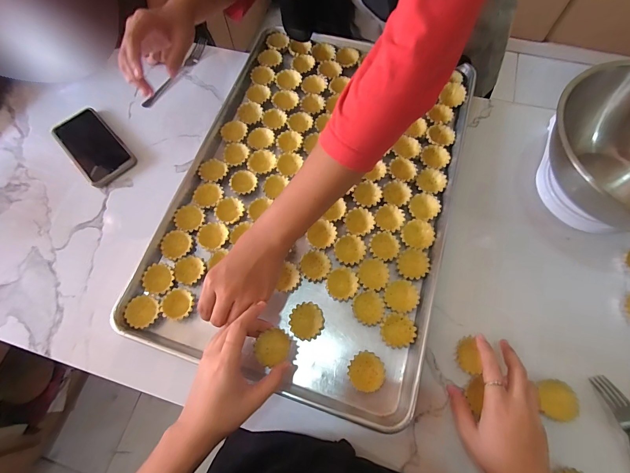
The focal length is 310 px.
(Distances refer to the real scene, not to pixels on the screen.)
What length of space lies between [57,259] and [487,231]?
25.80 inches

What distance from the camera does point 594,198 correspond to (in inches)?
15.01

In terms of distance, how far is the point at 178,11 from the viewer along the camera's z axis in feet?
1.393

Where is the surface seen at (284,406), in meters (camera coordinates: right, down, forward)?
(-0.039, 0.215, 0.397)

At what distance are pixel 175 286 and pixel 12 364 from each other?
3.293 feet

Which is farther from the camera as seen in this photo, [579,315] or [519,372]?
[579,315]

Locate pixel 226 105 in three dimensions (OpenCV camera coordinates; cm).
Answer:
(-15.2, -22.4, 53.9)

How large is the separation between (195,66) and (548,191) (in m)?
0.647

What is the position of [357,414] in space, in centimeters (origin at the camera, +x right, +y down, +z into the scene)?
(5.2, 21.8, 38.5)

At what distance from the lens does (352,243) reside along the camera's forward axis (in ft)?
1.499

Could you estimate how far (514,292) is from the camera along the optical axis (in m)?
0.456

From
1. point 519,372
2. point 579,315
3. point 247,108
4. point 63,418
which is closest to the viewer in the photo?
point 519,372

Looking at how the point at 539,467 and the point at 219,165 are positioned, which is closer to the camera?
the point at 539,467

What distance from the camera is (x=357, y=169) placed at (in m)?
0.325

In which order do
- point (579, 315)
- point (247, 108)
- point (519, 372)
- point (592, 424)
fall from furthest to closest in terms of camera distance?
point (247, 108), point (579, 315), point (592, 424), point (519, 372)

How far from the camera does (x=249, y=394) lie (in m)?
0.315

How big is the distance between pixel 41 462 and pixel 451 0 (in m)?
1.596

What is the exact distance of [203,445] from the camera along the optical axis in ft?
0.956

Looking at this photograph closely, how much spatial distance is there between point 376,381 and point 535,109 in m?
0.505

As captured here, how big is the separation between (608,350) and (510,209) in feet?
0.717

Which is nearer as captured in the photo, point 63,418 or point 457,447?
point 457,447

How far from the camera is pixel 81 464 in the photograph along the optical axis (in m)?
1.061

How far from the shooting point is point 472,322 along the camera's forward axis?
429 mm
